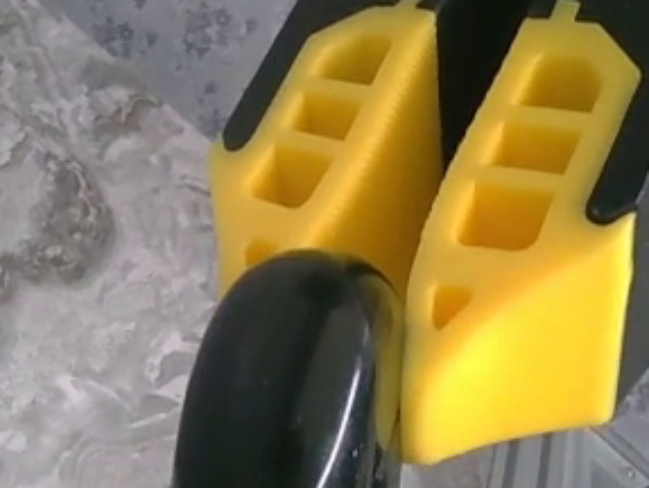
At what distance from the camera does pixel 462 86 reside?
15.7cm

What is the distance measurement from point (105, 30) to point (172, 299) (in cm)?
32.0

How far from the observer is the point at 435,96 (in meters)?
0.14

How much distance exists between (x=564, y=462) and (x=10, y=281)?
1.445 ft

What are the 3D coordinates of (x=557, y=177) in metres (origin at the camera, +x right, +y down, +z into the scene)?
(0.030, -0.008, 0.114)

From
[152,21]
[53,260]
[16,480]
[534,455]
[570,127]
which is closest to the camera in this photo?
[570,127]

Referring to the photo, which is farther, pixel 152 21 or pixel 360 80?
pixel 152 21

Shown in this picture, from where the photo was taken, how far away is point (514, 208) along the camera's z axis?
4.60 inches

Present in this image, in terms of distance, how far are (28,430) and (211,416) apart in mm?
344

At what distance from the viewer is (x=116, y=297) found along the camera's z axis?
0.49 metres

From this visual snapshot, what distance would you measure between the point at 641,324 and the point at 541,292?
1.01 inches

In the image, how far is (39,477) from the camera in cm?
38.5

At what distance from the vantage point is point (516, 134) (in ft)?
0.40

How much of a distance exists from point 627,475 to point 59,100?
1.746ft

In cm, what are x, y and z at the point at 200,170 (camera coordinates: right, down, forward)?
(-8.9, -5.2, 63.5)

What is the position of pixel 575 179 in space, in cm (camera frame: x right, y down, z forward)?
(3.2, -0.8, 11.3)

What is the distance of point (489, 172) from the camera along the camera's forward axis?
0.12 m

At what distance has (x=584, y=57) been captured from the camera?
124 mm

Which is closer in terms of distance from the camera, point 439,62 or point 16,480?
point 439,62

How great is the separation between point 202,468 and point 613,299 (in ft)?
0.19

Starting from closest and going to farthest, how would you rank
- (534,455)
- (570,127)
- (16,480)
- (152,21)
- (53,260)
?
(570,127)
(16,480)
(53,260)
(534,455)
(152,21)

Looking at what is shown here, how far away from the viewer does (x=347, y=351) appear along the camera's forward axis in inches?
3.43

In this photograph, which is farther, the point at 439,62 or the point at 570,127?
the point at 439,62
